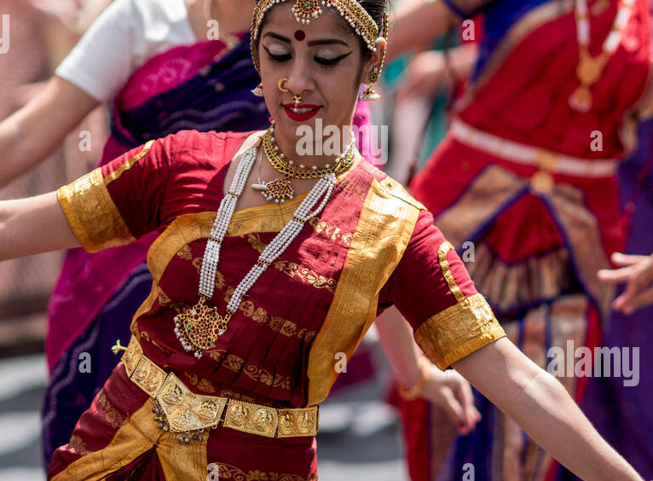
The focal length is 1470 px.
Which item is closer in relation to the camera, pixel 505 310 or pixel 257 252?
pixel 257 252

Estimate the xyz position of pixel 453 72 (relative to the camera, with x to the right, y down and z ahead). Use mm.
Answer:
(375, -493, 4304)

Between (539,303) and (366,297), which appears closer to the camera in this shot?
(366,297)

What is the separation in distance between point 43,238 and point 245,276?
36cm

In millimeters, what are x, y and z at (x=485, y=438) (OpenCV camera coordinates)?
(420, 522, 3895)

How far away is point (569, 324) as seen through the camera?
3.91 metres

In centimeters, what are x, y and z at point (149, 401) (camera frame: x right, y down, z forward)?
(-30, 27, 252)

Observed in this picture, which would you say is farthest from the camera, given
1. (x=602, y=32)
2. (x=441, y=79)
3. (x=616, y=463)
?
(x=441, y=79)

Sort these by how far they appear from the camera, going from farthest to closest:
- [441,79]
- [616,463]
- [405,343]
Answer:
[441,79] > [405,343] > [616,463]

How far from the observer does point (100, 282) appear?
11.0 ft

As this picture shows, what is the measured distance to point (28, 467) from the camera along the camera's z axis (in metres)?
5.22

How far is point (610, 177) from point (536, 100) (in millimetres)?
322

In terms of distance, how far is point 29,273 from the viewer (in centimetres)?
675

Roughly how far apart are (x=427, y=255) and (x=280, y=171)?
0.94ft

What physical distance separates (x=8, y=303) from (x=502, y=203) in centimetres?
343

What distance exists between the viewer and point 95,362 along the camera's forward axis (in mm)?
3361

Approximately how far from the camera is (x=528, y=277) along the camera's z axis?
391 cm

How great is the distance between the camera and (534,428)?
2.43 metres

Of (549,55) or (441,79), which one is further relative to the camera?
(441,79)

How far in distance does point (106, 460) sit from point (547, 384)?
2.49 feet

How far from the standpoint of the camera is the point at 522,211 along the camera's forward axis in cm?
386

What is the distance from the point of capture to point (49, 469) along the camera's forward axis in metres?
2.81

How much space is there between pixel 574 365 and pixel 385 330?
106 centimetres
